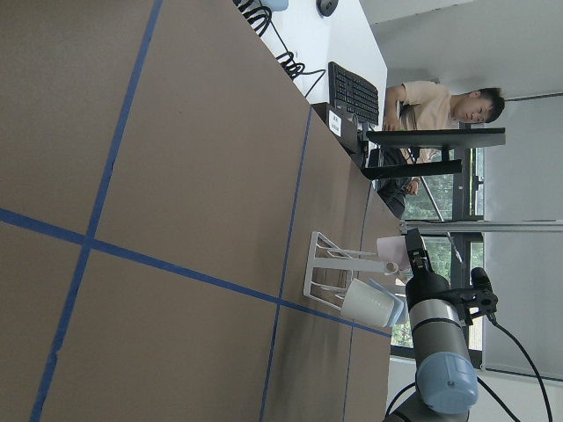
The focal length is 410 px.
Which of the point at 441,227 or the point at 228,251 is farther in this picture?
the point at 441,227

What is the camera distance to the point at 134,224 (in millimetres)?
443

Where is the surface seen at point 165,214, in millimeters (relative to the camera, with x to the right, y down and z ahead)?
(-137, 1, 483)

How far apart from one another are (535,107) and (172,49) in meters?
2.81

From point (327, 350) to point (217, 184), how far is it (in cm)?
51.4

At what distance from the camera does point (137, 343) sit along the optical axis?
44.6cm

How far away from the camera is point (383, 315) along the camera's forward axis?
29.09 inches

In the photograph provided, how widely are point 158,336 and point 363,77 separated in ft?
4.10

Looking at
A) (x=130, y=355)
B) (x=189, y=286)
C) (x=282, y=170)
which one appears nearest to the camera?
(x=130, y=355)

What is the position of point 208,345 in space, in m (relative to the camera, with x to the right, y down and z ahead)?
(-0.098, 0.177, 0.551)

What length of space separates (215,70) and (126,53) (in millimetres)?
154

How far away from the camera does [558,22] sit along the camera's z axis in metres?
2.04

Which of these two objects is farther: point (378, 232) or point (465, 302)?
point (378, 232)

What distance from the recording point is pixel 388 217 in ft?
4.41

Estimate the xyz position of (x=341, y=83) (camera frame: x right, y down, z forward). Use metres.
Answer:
(0.179, -0.391, 1.227)

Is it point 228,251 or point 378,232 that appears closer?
point 228,251

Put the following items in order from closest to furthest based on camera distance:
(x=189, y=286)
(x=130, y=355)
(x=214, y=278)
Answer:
(x=130, y=355) → (x=189, y=286) → (x=214, y=278)

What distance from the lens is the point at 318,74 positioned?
3.668ft

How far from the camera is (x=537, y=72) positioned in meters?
2.43

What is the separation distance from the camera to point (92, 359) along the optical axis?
1.307 ft

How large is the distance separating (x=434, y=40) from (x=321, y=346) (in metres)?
2.05

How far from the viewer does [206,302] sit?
548 millimetres

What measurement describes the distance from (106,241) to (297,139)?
0.46m
